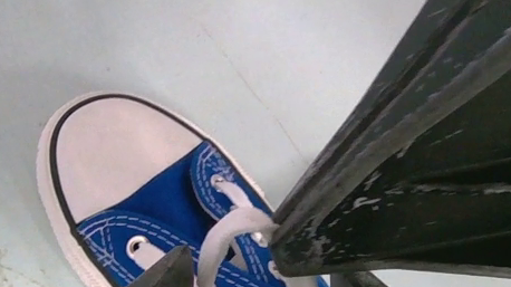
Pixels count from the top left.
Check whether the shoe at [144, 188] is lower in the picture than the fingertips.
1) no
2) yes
1) no
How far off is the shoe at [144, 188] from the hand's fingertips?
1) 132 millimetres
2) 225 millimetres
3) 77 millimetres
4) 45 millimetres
3) 77 millimetres
